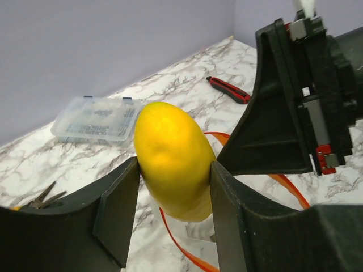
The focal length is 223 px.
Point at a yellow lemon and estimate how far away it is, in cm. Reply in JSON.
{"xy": [173, 159], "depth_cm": 13.0}
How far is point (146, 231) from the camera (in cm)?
7.8
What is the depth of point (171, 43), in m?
0.72
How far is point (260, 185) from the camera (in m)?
0.45
